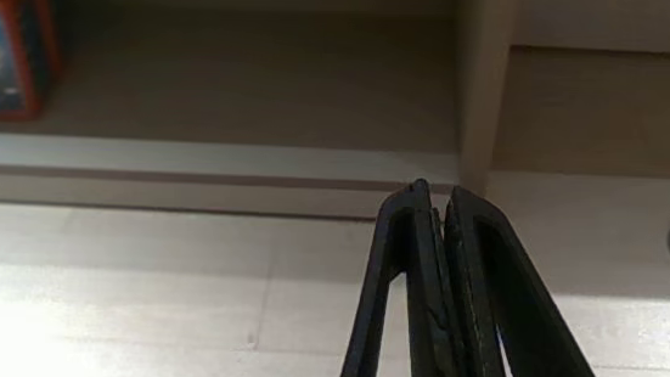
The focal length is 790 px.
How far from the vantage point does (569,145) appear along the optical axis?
1.29 metres

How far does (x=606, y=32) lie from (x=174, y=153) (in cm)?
85.4

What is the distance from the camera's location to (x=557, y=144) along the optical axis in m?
1.29

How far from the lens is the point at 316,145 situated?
3.861 ft

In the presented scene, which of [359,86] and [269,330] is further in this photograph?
[359,86]

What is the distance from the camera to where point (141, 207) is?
117.7 centimetres

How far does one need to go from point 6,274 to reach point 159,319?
0.23 meters

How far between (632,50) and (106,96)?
3.192 ft

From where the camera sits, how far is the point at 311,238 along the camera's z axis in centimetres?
112.9

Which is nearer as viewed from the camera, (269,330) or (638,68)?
(269,330)

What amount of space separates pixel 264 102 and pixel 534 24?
573 millimetres

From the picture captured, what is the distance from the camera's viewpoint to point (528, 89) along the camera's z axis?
1421 millimetres

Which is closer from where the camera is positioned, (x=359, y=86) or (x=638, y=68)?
(x=359, y=86)

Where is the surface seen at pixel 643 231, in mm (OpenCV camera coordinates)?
(457, 64, 1136)

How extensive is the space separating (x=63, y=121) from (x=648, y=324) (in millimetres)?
894

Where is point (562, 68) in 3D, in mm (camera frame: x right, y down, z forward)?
(428, -223, 1470)

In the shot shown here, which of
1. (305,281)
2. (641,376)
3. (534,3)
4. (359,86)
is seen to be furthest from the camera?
(534,3)

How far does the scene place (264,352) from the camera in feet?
3.19

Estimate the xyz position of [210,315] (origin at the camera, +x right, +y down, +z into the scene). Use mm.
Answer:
(-158, 165, 1019)

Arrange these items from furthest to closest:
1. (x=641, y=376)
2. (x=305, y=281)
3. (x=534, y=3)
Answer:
(x=534, y=3)
(x=305, y=281)
(x=641, y=376)

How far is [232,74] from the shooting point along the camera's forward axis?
131.7 cm

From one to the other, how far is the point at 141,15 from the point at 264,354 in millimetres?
757

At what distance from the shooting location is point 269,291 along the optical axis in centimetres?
105.3
